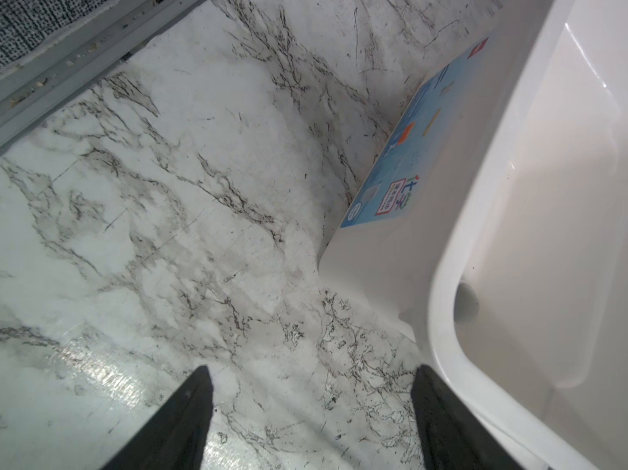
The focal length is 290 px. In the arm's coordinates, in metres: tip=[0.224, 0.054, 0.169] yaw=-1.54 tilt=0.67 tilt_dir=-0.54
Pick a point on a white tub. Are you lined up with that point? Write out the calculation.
White tub: at (576, 182)
Going straight down, the gripper lands at: (230, 299)
Offset right in the image ≈ 0.363 m
Offset up in the image ≈ 0.107 m
Image right, in the arm's axes = (cos(yaw), sin(yaw)) = (cos(-1.54), sin(-1.54)) = (0.031, -1.000)
Image up, in the arm's axes = (-sin(yaw), cos(yaw)) = (1.000, 0.031)
Move = offset right · image right + offset up · image up = 0.363 · (0.031, -1.000) + 0.107 · (1.000, 0.031) = (0.118, -0.360) m
Goal = tip + move = (0.224, 0.054) + (0.118, -0.360) = (0.342, -0.306) m
Distance to move = √(0.118² + (-0.360)²) = 0.379 m
Lined up (within 0.02 m)? 0.379 ≥ 0.02, so no
